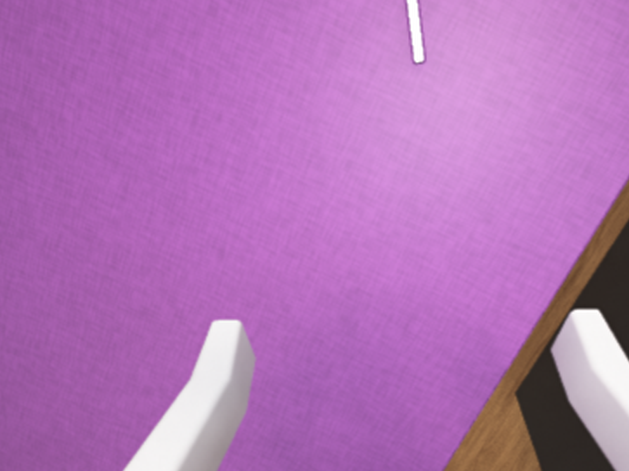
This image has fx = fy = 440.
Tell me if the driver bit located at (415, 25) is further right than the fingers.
yes
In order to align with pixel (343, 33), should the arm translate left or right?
left
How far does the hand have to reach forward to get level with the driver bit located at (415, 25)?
approximately 19.7 cm
